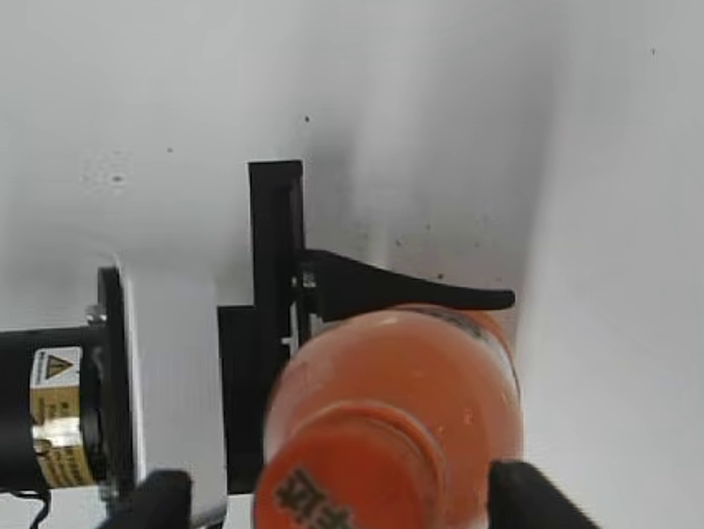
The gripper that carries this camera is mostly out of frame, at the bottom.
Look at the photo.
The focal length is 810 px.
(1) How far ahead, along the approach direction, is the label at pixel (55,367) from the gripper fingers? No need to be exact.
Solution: 0.13 m
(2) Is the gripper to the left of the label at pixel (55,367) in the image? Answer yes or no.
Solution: No
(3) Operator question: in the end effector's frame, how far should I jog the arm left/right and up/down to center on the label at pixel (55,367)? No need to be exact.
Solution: 0.08 m left, 0.03 m down
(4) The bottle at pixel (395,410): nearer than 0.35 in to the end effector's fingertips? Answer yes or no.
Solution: No
